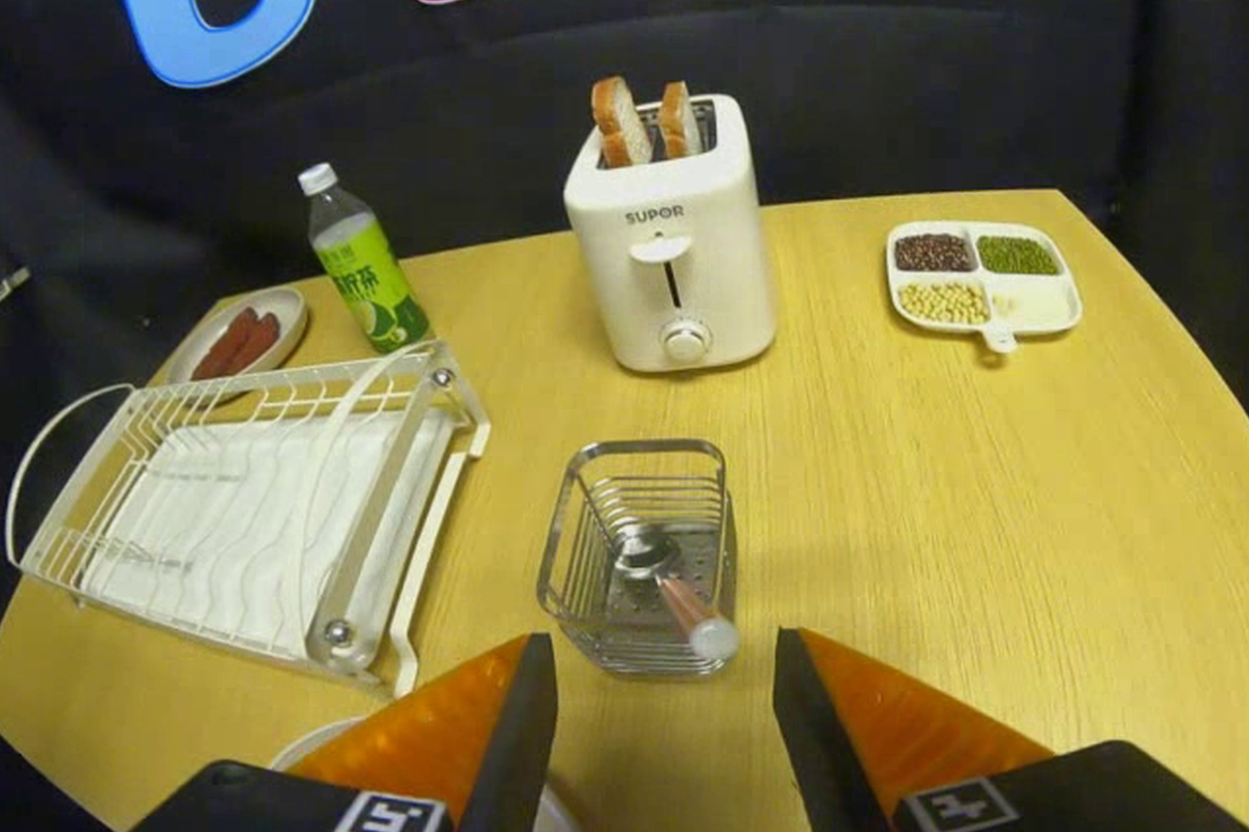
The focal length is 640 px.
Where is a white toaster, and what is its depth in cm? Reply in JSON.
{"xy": [660, 212], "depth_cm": 37.5}
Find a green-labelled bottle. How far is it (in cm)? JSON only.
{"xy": [347, 237], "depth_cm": 47.0}
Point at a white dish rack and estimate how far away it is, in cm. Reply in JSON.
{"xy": [190, 570], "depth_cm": 38.8}
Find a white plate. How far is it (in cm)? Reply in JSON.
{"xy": [278, 300], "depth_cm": 68.2}
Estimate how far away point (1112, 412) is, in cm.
35.4
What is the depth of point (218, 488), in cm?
45.5
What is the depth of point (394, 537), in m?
0.37
